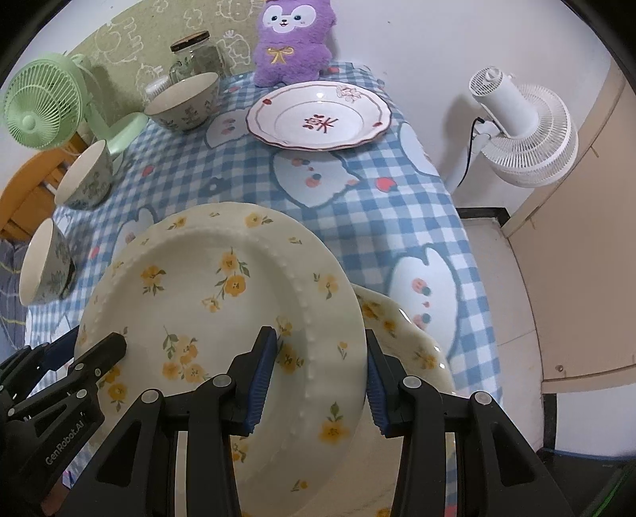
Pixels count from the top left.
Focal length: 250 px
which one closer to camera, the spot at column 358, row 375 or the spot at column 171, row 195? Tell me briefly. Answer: Looks like the spot at column 358, row 375.
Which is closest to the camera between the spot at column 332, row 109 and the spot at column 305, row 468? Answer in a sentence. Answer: The spot at column 305, row 468 is the nearer one.
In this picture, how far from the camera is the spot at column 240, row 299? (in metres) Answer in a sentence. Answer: It's 0.140 meters away.
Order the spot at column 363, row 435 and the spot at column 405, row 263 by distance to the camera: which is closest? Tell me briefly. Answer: Closer: the spot at column 363, row 435
